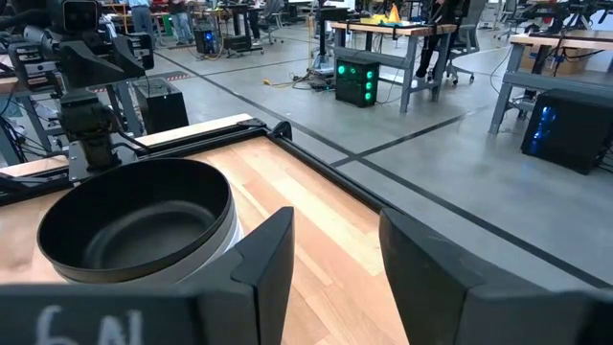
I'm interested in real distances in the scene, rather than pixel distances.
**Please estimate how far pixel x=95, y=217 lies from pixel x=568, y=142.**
2.94m

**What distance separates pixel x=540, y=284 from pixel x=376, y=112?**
2.38m

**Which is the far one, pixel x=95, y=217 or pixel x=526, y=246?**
pixel x=526, y=246

